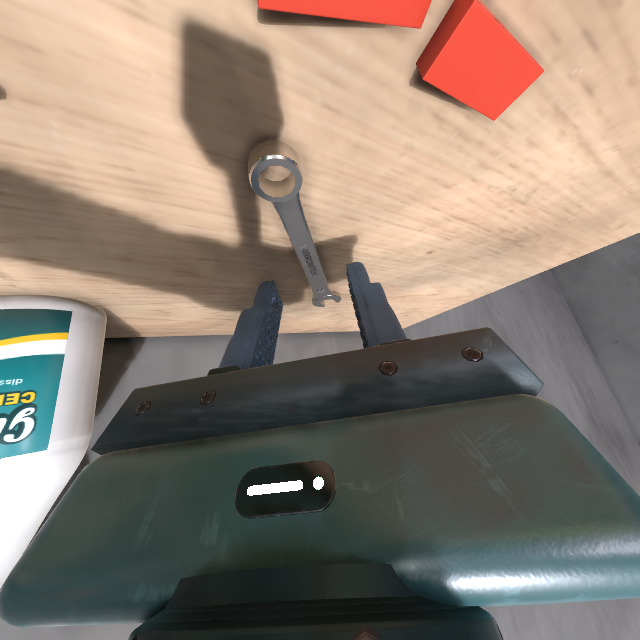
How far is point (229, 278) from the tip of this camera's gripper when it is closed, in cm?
6.9

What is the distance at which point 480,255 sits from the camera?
0.659 feet

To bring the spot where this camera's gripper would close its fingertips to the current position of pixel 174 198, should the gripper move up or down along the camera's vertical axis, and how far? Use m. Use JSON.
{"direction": "up", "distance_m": 0.032}

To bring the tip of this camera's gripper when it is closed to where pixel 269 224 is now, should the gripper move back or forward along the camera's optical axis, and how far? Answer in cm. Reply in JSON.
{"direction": "back", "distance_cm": 2.4}

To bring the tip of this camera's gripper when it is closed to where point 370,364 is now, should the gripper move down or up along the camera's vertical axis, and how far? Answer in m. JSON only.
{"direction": "down", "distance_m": 0.035}

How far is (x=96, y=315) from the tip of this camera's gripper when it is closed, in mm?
169

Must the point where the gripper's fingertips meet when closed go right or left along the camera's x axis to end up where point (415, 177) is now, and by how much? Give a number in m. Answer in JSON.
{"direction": "right", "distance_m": 0.051}

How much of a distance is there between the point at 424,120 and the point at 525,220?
12.7 cm

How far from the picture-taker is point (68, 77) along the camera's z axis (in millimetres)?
63

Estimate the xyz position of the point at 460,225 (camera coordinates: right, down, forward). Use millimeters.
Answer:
(94, -63, 155)

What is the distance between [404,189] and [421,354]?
9.6 centimetres

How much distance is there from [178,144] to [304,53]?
51mm

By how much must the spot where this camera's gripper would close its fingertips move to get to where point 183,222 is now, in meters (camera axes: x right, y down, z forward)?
(-0.065, -0.027, -0.034)

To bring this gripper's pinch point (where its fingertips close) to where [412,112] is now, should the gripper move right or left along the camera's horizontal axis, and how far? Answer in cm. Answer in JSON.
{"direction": "right", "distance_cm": 3.8}

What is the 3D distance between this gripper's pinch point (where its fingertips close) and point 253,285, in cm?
6.5

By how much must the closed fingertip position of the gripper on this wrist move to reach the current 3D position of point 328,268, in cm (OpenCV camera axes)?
(1.1, -1.8, 3.2)

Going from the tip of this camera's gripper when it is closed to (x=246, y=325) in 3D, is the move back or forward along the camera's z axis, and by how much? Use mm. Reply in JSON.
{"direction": "back", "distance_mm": 39}

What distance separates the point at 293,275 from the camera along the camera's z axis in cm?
18.5

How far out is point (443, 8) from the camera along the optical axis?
0.201ft

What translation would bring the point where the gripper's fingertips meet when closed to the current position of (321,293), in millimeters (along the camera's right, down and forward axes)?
(6, -2, 63)
